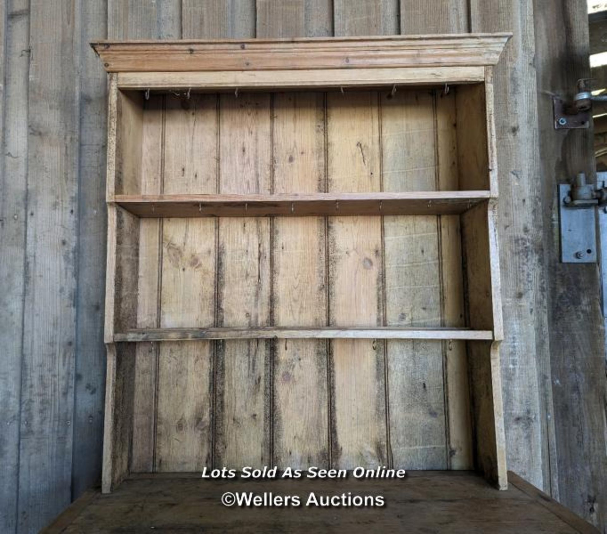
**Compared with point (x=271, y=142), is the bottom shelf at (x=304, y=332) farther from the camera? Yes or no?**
No.

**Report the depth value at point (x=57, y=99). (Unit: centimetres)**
172.5

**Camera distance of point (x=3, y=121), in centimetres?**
172.7

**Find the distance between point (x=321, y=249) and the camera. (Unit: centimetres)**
163.2

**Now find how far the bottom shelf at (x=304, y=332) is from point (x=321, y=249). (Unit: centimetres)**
30.2

